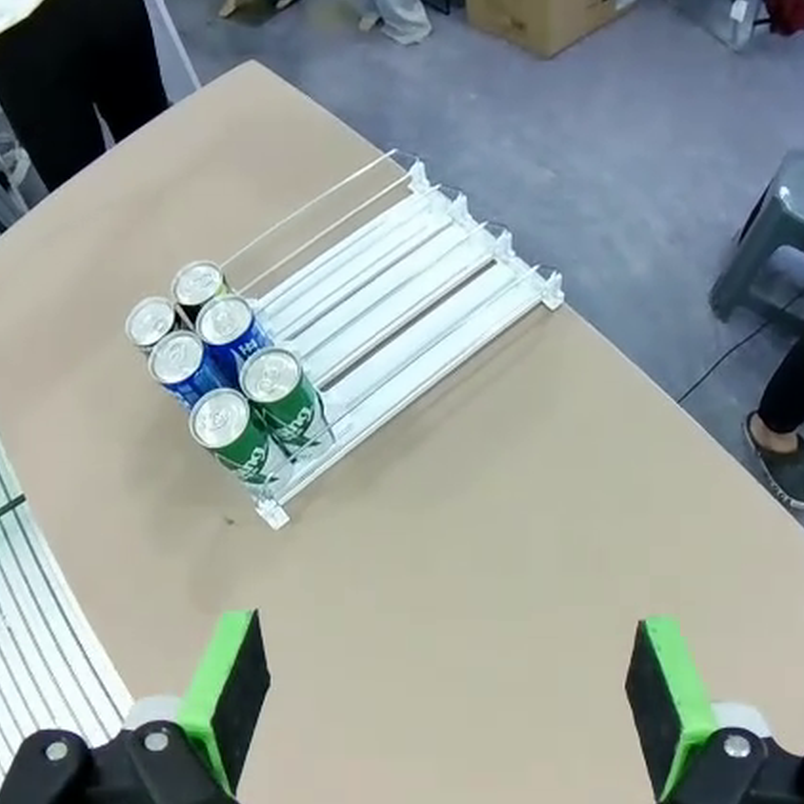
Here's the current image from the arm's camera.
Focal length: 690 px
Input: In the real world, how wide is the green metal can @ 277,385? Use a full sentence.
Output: The true width of the green metal can @ 277,385 is 0.050 m.
